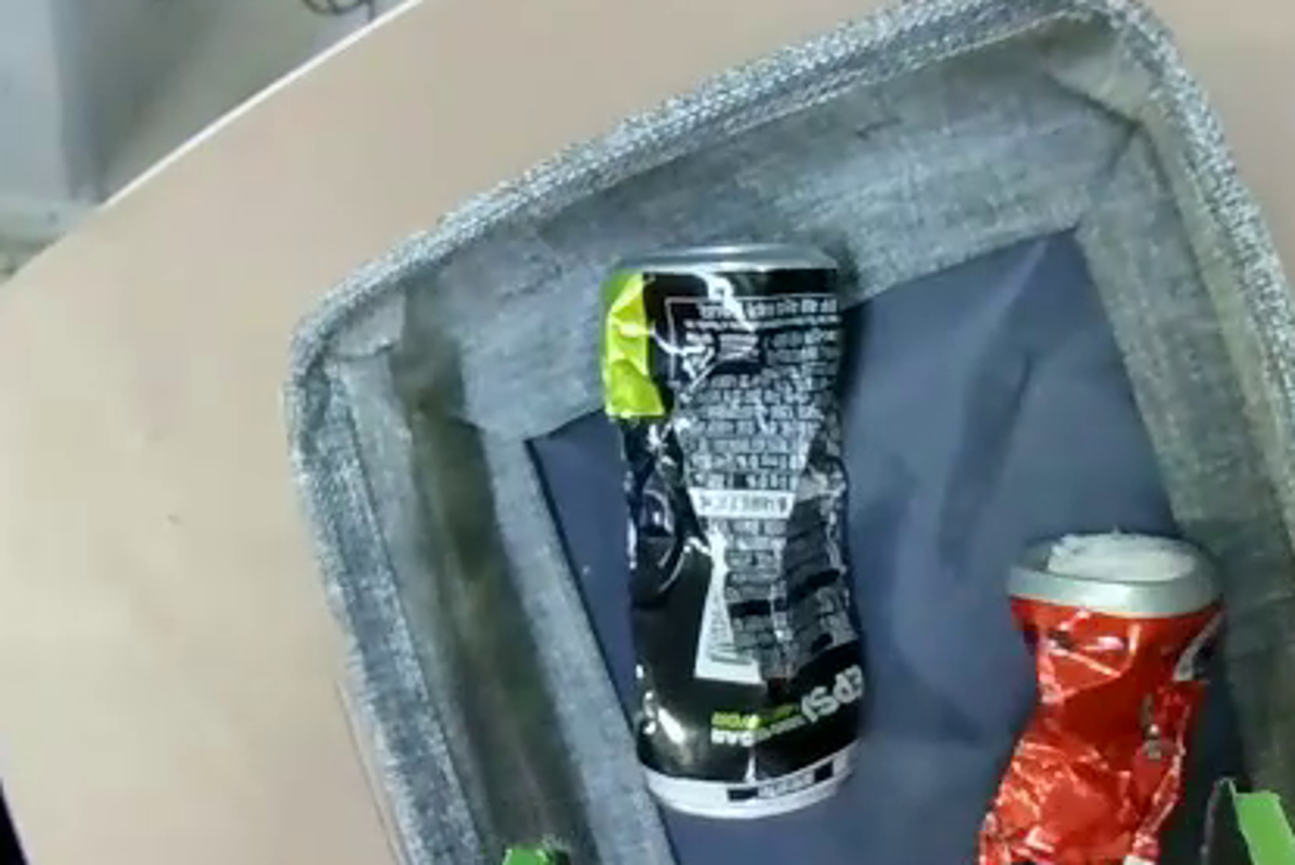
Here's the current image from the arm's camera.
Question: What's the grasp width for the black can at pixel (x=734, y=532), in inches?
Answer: ~2.1 inches.

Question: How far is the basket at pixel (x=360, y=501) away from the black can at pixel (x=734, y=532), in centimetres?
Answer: ~9.4 centimetres.

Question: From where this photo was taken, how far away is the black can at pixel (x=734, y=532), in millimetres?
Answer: ~258 millimetres.

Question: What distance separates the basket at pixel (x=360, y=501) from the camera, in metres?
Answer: ~0.275 metres.

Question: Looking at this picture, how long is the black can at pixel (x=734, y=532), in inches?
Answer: ~5.2 inches.

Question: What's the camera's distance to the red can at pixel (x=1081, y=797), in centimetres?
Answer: ~24.4 centimetres.

